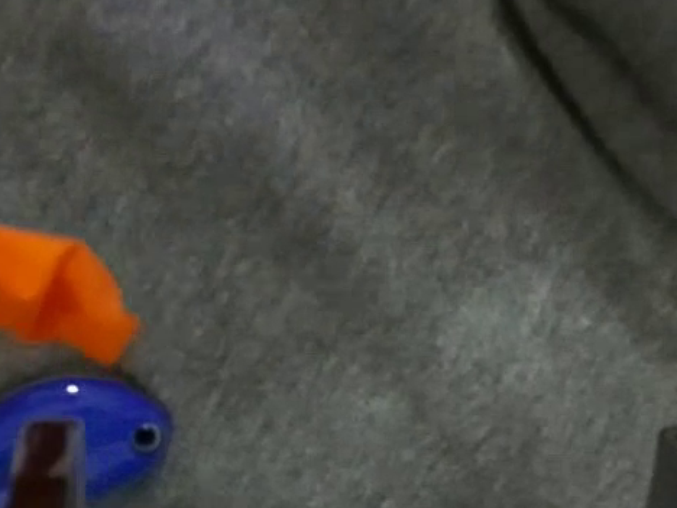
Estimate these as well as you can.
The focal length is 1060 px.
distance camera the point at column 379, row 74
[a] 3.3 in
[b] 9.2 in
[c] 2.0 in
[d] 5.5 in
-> [b]
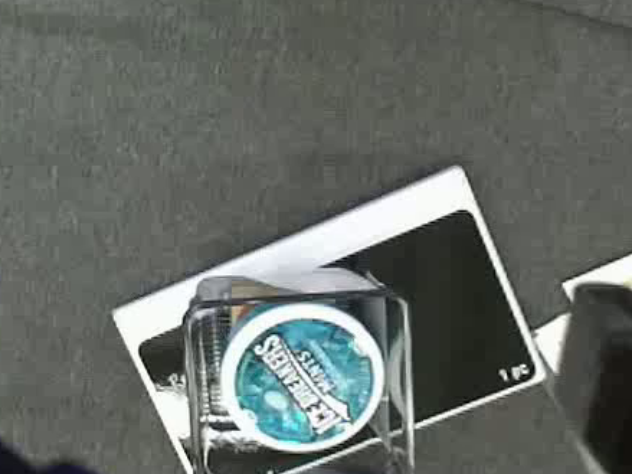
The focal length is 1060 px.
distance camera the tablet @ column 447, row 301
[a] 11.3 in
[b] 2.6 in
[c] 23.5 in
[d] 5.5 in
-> [c]
